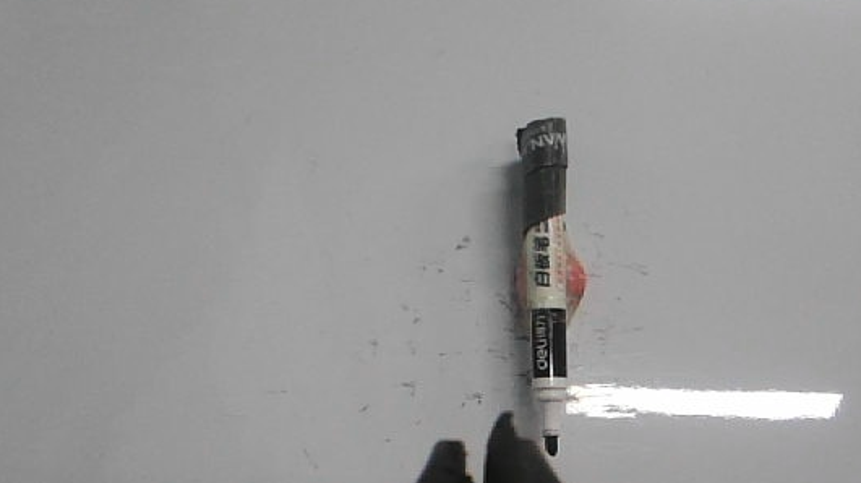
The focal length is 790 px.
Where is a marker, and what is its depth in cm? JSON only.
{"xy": [544, 136], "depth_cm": 32.5}
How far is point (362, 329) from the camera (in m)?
0.34
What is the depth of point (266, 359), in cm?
34.3
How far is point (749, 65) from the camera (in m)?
0.36
